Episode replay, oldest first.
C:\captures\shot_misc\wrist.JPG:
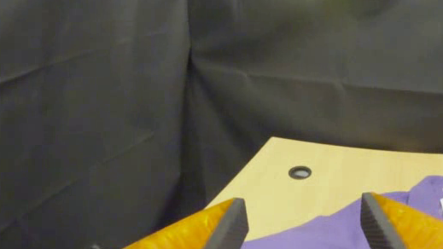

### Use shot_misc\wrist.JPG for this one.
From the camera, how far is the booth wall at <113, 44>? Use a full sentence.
The z-distance from the camera to the booth wall at <113, 44> is 800 millimeters.

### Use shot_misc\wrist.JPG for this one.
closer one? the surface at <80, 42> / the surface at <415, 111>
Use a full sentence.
For the surface at <80, 42> versus the surface at <415, 111>, closer to the camera is the surface at <415, 111>.

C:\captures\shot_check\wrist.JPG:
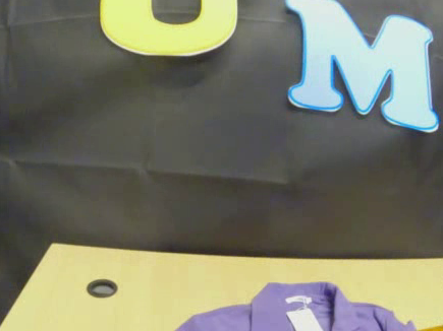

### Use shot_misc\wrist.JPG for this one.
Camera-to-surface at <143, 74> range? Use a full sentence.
The distance between the lens and the surface at <143, 74> is 934 millimeters.

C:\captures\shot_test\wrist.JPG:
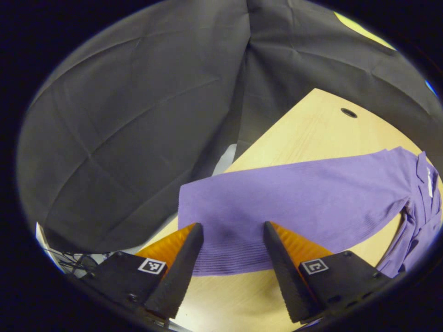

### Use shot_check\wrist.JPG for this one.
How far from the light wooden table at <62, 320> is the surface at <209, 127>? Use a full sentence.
The direct distance between the surface at <209, 127> and the light wooden table at <62, 320> works out to 522 millimeters.

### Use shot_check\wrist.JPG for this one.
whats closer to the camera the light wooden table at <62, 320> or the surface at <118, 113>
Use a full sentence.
Between the light wooden table at <62, 320> and the surface at <118, 113>, the lens is nearest to the light wooden table at <62, 320>.

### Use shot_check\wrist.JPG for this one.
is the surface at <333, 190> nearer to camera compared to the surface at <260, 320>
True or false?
False.

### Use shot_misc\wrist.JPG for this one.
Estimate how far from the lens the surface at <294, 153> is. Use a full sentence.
Relative to the camera, the surface at <294, 153> sits at a depth of 773 millimeters.

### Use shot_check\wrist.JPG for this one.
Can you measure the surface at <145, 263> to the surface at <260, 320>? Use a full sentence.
The surface at <145, 263> and the surface at <260, 320> are 294 millimeters apart.

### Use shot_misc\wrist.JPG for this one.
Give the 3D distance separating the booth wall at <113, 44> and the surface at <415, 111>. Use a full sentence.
Between the booth wall at <113, 44> and the surface at <415, 111>, the distance is 923 millimeters.

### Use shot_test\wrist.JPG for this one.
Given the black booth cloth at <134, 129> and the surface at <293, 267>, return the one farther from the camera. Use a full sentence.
Of the black booth cloth at <134, 129> and the surface at <293, 267>, the camera is farther from the black booth cloth at <134, 129>.

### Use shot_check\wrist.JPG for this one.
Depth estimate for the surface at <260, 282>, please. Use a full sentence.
From the lens, the surface at <260, 282> is about 658 millimeters away.

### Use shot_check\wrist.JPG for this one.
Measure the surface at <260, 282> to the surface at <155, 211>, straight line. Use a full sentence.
The distance separating the surface at <260, 282> and the surface at <155, 211> is roughly 301 millimeters.

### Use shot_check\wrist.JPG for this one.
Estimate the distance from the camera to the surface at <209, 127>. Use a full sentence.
The surface at <209, 127> is at a depth of 700 millimeters.

